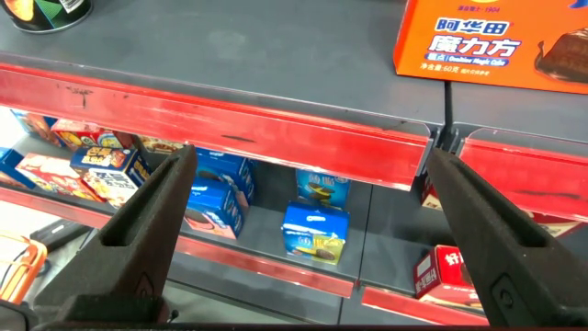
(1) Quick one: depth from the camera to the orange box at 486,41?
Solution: 6.9 inches
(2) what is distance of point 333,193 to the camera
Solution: 22.0 inches
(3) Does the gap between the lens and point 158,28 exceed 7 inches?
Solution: Yep
